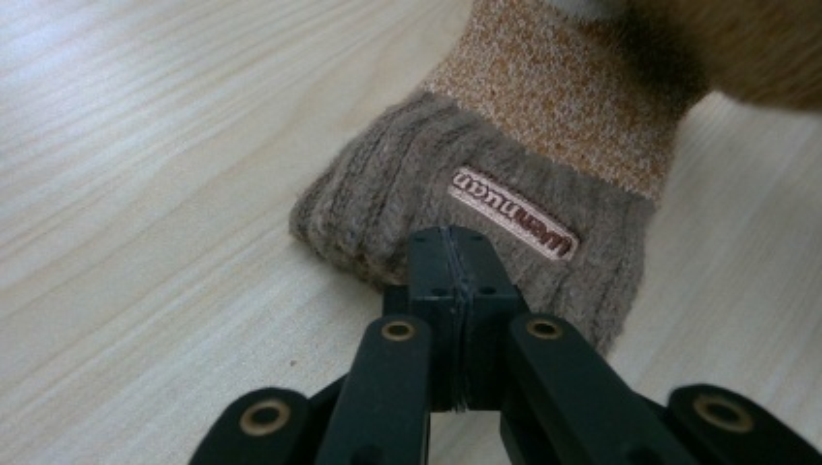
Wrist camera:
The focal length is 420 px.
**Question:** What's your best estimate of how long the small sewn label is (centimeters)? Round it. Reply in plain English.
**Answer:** The physical length of the small sewn label comes to roughly 4cm.

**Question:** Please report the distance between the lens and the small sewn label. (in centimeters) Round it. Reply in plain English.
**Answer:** Seen from the camera, the small sewn label lies at a depth of 11cm.

